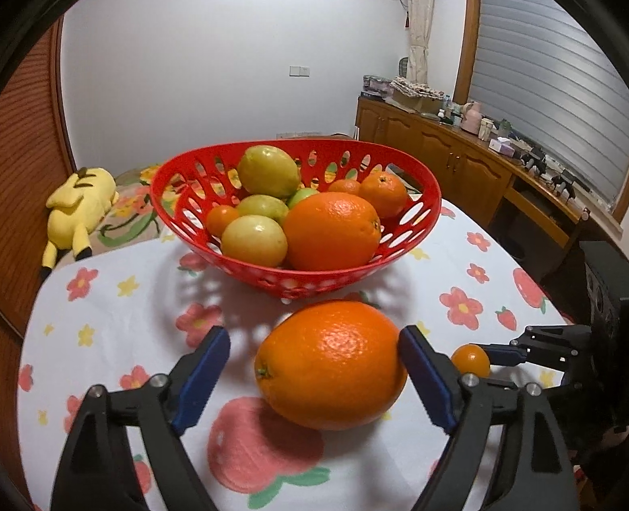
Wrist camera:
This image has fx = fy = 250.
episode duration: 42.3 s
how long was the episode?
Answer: 42.3 s
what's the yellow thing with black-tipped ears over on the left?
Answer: a plush toy
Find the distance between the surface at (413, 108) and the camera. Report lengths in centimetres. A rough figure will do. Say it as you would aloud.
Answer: One hundred forty-six centimetres.
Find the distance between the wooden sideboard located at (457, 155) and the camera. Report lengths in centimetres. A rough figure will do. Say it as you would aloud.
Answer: One hundred twenty-five centimetres.
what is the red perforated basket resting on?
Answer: It's on the table with the white fruit-and-flower print cover.
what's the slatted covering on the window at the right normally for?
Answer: It's used to block or let in light and give privacy.
